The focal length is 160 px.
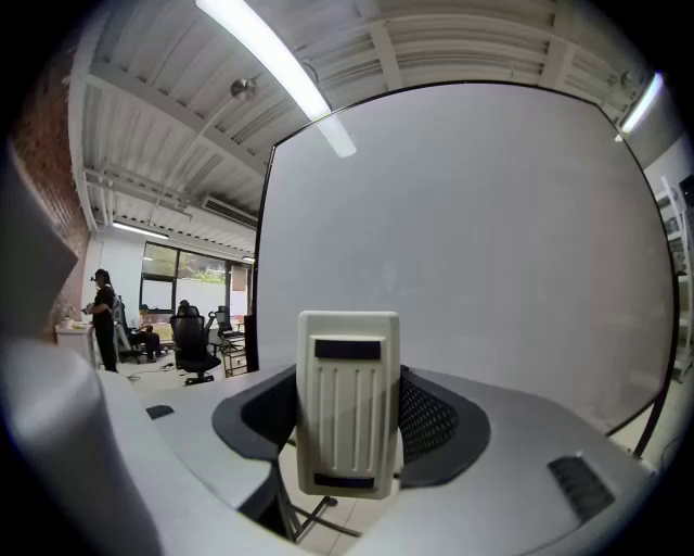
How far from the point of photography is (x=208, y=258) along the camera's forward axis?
3468mm

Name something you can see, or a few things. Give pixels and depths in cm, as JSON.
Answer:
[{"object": "whiteboard", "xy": [466, 240], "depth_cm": 22.2}, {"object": "eraser", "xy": [348, 402], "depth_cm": 6.8}]

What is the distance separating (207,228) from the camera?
2.584 meters

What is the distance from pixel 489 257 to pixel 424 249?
0.104 m

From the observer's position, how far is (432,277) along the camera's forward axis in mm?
240

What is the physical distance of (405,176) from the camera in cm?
27.7

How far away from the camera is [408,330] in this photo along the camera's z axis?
244mm

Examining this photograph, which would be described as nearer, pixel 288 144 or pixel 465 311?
pixel 465 311

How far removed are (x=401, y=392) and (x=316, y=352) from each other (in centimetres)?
4.9

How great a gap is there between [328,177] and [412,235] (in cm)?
24.8

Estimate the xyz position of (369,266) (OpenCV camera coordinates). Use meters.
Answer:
(0.037, -0.019, 0.286)

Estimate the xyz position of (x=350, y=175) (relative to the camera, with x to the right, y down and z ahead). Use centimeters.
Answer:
(0.5, -22.7, 32.9)

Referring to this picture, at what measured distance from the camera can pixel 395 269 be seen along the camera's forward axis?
266 mm

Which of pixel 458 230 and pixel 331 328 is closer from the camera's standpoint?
pixel 331 328

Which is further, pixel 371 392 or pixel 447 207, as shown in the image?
pixel 447 207

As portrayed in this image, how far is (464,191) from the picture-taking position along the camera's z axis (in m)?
0.229

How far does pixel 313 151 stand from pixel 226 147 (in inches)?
70.94

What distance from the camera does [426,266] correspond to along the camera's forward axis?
24.5 cm
